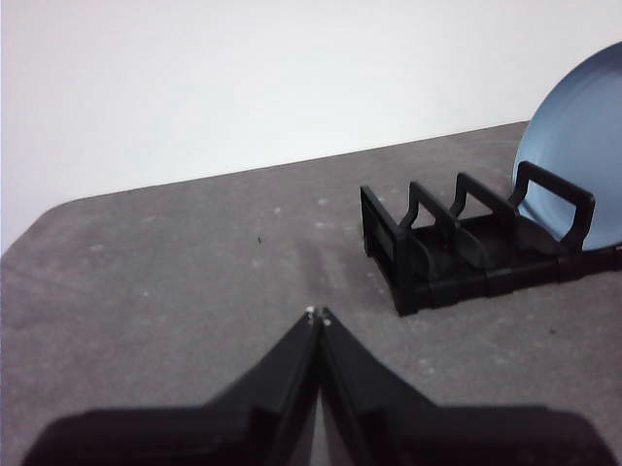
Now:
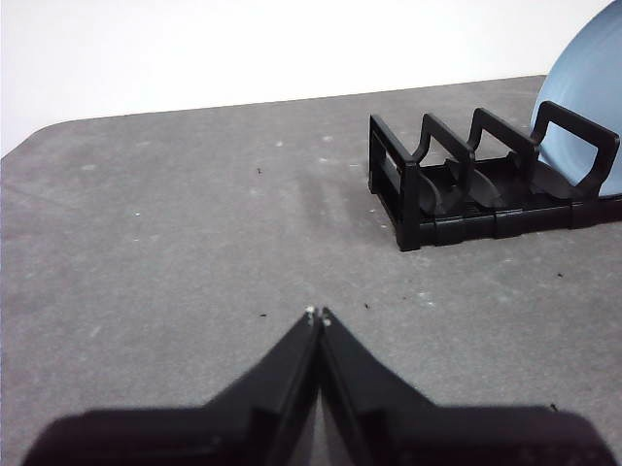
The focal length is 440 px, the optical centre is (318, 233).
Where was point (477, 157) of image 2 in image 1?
[466, 216]
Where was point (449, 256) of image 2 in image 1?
[446, 319]
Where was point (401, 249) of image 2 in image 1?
[400, 315]
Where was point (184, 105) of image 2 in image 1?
[185, 176]
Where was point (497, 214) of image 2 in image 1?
[487, 274]
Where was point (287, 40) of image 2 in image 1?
[278, 110]
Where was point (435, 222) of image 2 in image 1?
[429, 286]
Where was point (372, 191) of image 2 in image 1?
[368, 255]
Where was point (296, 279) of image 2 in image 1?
hidden
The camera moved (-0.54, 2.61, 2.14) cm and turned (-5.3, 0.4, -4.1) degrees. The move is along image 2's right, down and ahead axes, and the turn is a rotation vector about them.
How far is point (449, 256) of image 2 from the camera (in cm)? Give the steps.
Match in image 1: (446, 319)
Lens distortion: small
Without the rotation = (446, 319) rotated by (5.3, -0.4, 4.1) degrees = (436, 286)
Disparity in y = 286 - 256 = 30 px
Pixels from centre = 286 - 233 = 53 px
Depth = (focal length * move down - pixels from centre * move ahead) / disparity = (440 * 2.61 - 53 * 2.14) / 30 = (1148.4 - 113.42) / 30 = 1034.98 / 30 = 34.5 cm
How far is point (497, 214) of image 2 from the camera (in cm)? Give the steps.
Match in image 1: (487, 274)
Lens distortion: small
Without the rotation = (487, 274) rotated by (5.3, -0.4, 4.1) degrees = (481, 245)
Disparity in y = 245 - 214 = 31 px
Pixels from centre = 245 - 233 = 12 px
Depth = (focal length * move down - pixels from centre * move ahead) / disparity = (440 * 2.61 - 12 * 2.14) / 31 = (1148.4 - 25.68) / 31 = 1122.72 / 31 = 36.2 cm
